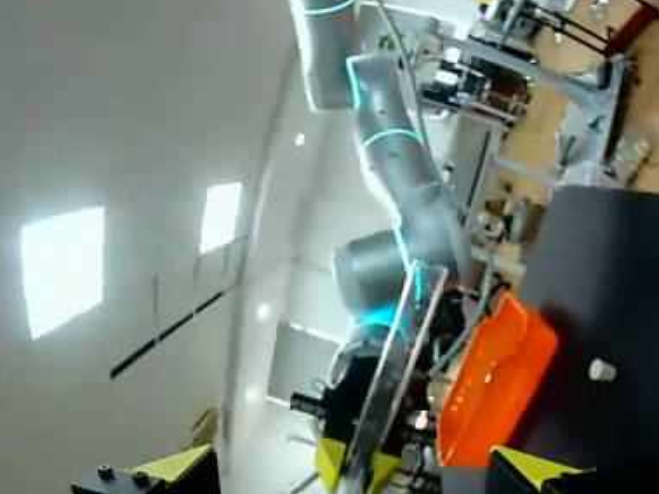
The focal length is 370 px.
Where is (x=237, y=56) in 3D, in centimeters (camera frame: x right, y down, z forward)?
(-76.7, -161.9, 273.5)

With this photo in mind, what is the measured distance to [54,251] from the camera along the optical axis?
1491 millimetres

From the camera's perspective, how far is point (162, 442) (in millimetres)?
2952

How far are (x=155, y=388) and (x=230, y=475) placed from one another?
116.41 inches

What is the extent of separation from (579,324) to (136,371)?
287.5cm

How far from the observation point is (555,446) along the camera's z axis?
35.0 centimetres

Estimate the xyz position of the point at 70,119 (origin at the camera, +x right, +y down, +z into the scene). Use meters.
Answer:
(-1.268, -0.701, 1.426)

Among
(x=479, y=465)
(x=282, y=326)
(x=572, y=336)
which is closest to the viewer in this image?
(x=572, y=336)

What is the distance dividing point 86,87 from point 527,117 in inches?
160.89

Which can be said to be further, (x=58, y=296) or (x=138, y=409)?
(x=138, y=409)

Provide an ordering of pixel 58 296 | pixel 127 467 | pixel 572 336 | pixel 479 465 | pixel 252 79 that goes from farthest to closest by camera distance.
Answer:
1. pixel 252 79
2. pixel 127 467
3. pixel 58 296
4. pixel 479 465
5. pixel 572 336

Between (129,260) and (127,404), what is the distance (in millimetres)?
1144

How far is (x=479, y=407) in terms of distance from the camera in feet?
1.552

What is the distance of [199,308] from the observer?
3.352 meters

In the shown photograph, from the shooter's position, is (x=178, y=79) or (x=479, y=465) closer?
(x=479, y=465)

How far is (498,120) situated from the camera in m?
4.476

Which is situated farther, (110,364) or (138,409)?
(138,409)

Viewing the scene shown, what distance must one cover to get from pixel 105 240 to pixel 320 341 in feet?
14.575

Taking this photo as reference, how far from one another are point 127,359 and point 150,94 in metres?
1.818

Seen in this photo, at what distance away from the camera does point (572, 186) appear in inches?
22.28

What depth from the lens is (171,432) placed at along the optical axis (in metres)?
3.126

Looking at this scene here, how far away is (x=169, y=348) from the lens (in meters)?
2.932

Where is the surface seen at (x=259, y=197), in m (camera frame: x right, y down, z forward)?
(-0.754, -0.554, 3.981)
